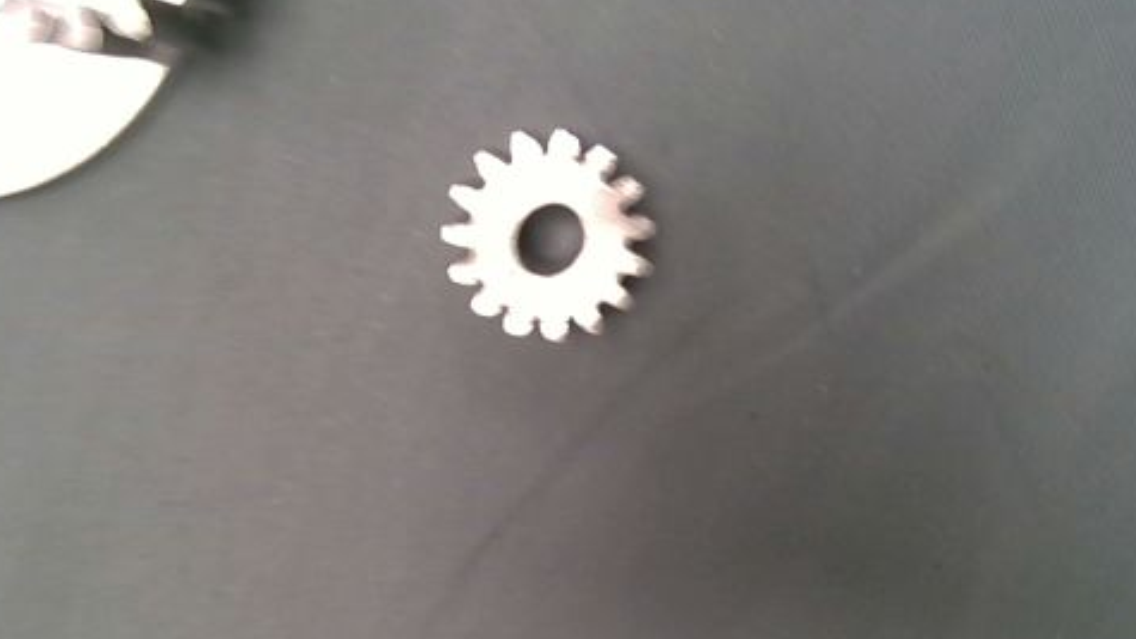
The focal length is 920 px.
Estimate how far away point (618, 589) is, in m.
0.245
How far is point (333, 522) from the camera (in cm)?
23.9
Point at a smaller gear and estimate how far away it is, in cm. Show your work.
Position in the image: (536, 180)
Opposite edges: (479, 157), (607, 306)
Size in the image = √((607 - 479)² + (306 - 157)²) = 196 px
Real size ≈ 4.0 cm
Depth = focal length · real size / size in the image = 920 · 4.0 / 196 = 18.8 cm
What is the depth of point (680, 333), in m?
0.220
